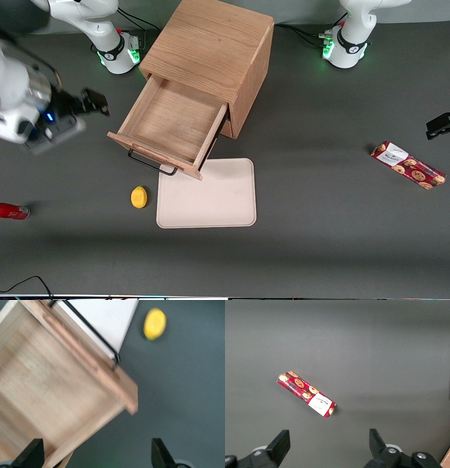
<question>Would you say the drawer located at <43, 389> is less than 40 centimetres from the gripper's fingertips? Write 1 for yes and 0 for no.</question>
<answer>1</answer>
